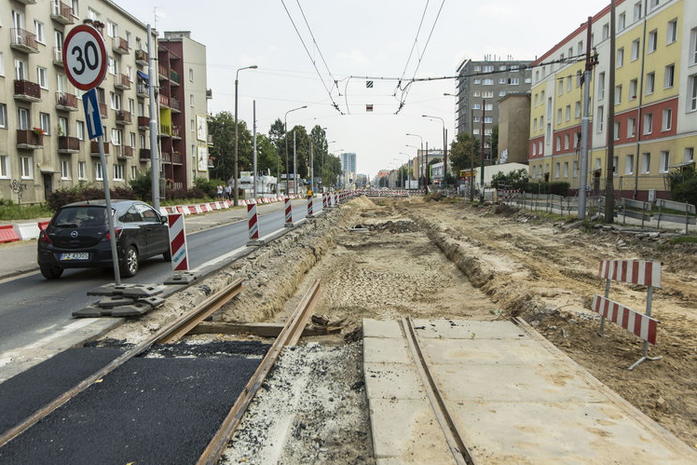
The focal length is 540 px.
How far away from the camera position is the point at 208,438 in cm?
368

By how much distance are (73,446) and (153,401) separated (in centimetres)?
83

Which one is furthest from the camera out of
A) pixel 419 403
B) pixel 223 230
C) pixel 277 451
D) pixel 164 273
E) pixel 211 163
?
pixel 211 163

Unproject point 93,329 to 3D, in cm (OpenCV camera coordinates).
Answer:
(-306, 116, 646)

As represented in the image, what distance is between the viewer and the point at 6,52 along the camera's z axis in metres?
31.8

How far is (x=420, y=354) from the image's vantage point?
5.76 meters

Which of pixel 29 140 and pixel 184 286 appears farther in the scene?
pixel 29 140

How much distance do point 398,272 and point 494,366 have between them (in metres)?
8.54

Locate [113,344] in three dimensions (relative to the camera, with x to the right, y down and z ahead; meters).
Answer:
(-2.58, 1.23, 5.88)

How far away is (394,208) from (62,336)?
151 ft

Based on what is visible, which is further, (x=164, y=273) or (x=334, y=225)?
(x=334, y=225)

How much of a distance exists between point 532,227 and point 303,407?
2401 centimetres

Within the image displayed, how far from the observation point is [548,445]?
3.74m

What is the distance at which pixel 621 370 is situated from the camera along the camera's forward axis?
5.79 meters

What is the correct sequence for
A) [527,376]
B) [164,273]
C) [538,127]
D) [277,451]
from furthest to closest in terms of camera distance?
1. [538,127]
2. [164,273]
3. [527,376]
4. [277,451]

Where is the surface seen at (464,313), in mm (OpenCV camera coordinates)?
(2003, 1401, 9275)

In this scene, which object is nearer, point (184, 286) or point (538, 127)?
point (184, 286)

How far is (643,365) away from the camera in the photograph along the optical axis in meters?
5.90

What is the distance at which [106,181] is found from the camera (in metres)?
7.19

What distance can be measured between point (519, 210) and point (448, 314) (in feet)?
87.2

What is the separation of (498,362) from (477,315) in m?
3.45

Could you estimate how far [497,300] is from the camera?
998 cm

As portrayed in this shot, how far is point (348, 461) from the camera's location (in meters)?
3.52
